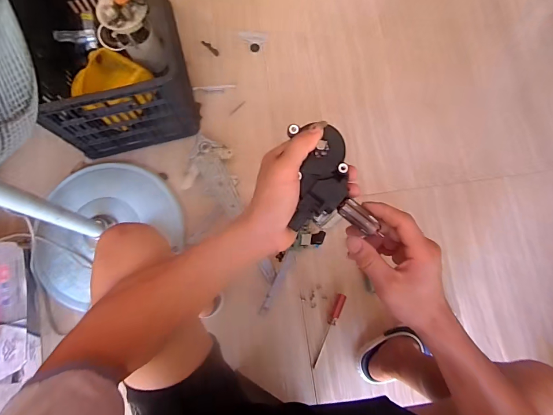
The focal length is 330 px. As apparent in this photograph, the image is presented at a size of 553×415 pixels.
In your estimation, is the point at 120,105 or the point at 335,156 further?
the point at 120,105

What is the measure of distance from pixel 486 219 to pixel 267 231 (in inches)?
31.24

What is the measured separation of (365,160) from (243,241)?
651mm

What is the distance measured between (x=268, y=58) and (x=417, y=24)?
477 millimetres

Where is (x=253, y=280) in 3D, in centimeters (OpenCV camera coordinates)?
(-5.7, 18.3, 82.5)

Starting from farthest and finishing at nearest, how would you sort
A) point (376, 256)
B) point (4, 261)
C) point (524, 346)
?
1. point (524, 346)
2. point (4, 261)
3. point (376, 256)

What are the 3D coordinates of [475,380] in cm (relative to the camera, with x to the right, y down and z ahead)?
(20.0, 17.3, 33.1)

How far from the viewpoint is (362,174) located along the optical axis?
35.52 inches

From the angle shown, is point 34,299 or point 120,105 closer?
point 120,105

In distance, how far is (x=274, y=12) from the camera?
0.991 m

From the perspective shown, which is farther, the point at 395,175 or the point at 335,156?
the point at 395,175

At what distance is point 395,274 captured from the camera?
32.7 cm

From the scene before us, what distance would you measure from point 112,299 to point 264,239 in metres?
0.165

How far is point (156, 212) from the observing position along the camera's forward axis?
0.862m

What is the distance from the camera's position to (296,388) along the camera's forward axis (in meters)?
0.792

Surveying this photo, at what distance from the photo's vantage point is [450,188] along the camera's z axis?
0.898 m

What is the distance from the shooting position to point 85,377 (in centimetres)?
28.2

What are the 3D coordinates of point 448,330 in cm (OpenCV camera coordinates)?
(17.5, 12.4, 33.5)

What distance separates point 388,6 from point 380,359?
100.5cm

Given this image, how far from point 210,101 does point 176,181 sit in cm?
25.0

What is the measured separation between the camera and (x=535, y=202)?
0.903 m

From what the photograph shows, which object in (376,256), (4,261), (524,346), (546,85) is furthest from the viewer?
(546,85)

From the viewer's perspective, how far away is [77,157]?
0.916 meters
